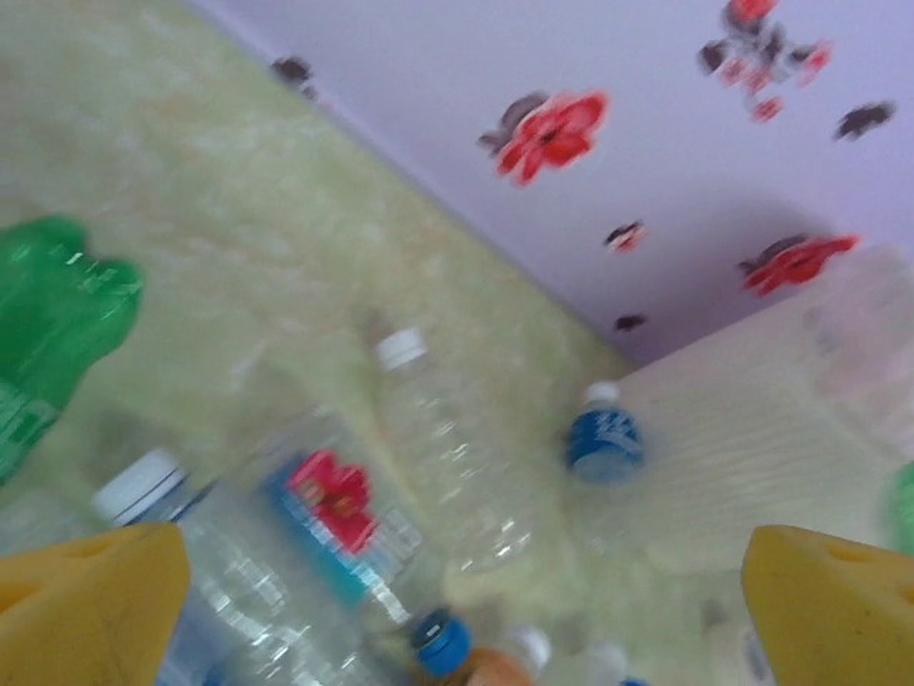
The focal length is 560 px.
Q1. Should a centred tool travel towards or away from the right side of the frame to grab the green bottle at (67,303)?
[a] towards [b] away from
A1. b

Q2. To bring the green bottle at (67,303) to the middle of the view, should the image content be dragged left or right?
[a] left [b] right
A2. b

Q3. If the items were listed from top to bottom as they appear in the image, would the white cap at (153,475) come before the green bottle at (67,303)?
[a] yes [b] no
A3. b

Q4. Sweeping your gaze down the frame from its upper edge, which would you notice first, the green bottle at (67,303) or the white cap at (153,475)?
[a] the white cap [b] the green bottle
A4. b

